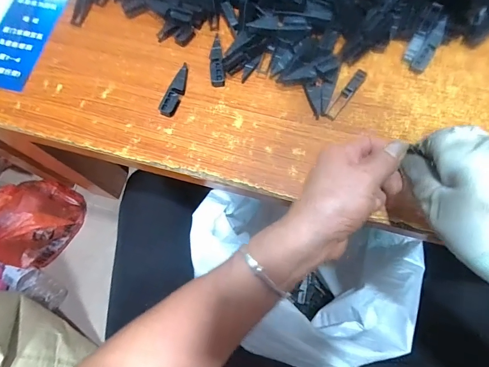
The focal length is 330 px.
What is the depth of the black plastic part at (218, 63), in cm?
39.0
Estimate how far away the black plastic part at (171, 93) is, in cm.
38.2
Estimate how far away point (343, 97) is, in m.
0.367
